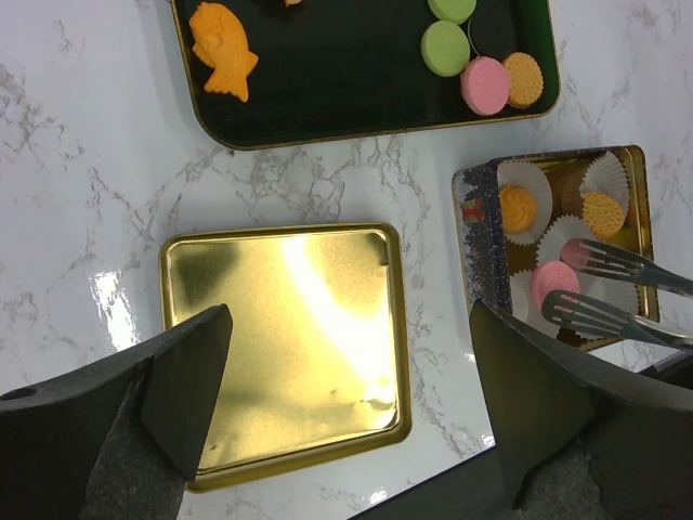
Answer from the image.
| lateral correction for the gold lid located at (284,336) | 0.049 m left. |
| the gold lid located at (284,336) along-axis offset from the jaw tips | 0.076 m. |
